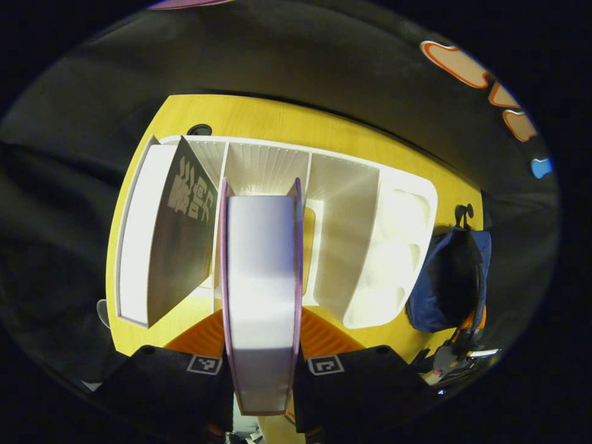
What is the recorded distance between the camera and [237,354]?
77mm

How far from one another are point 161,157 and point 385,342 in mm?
624

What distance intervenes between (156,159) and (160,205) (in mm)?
42

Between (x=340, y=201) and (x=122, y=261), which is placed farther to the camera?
(x=340, y=201)

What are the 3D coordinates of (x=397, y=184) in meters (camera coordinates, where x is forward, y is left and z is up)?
(0.217, -0.126, 0.052)

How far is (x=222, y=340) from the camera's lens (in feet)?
0.273

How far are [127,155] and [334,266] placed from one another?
0.593m

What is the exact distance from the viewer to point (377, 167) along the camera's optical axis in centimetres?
20.7

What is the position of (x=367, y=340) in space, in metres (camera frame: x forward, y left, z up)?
(0.393, -0.195, -0.330)

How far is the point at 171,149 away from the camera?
0.113m

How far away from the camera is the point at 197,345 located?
0.242 feet

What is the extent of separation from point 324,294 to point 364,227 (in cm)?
15.8

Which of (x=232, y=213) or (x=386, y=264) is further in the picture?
(x=386, y=264)

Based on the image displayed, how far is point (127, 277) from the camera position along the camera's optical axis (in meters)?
0.092

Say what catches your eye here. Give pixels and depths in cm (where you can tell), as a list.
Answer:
- yellow worktop (264, 120): 35.2 cm
- white bookshelf (394, 247): 23.3 cm
- dark book (182, 247)
- blue schoolbag (450, 280)

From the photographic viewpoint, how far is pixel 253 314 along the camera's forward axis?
84 mm

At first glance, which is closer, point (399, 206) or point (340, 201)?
point (399, 206)

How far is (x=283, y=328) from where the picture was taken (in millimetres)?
85
